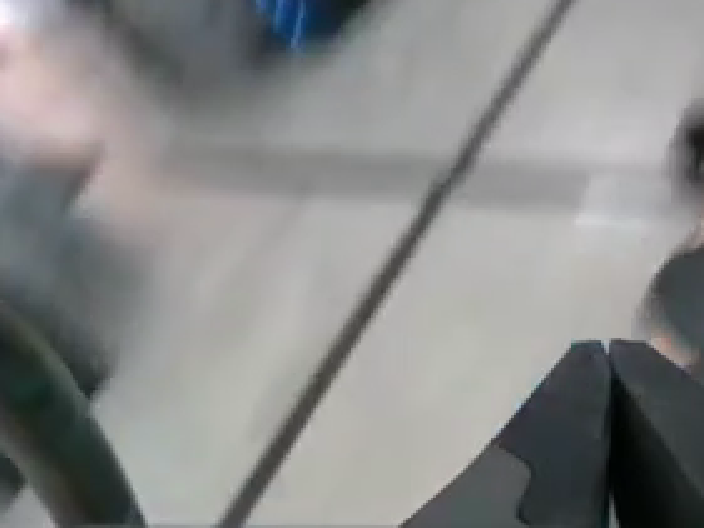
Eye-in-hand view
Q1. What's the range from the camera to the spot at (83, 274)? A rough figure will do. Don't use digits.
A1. three hundred seven centimetres

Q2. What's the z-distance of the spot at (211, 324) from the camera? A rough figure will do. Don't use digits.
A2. two hundred sixty-one centimetres

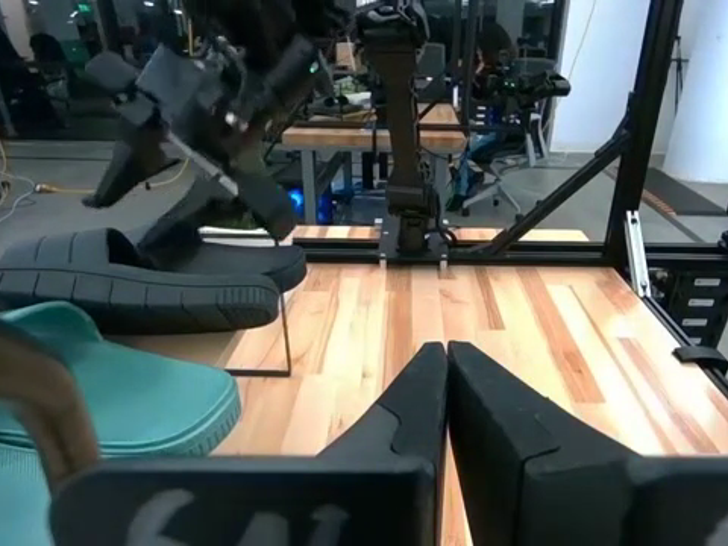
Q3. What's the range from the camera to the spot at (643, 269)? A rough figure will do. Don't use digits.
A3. seventy-eight centimetres

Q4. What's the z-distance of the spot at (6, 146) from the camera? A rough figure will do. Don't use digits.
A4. four hundred ninety-nine centimetres

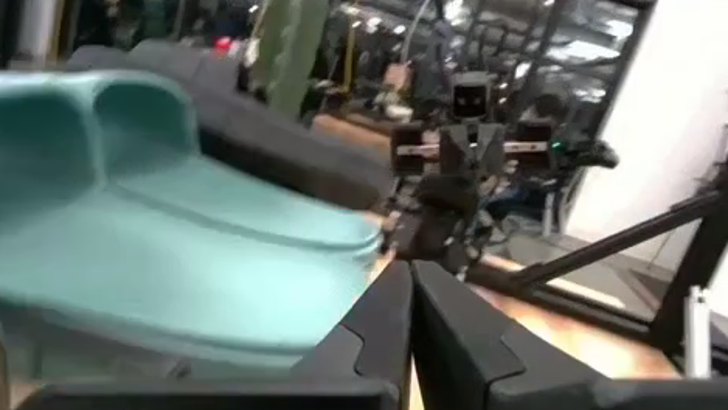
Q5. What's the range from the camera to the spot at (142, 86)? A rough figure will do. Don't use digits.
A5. twenty-six centimetres

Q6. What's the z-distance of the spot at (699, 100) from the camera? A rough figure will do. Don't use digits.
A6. four hundred fourteen centimetres

